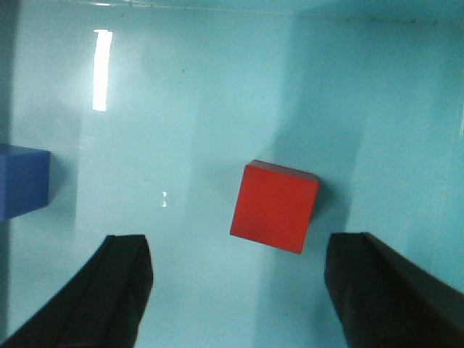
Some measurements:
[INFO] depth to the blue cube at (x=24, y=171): 7.7 inches
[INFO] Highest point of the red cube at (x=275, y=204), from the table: 1.4 inches
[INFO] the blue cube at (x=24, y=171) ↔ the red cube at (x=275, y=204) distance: 5.4 inches
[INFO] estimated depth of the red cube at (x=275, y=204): 6.6 inches
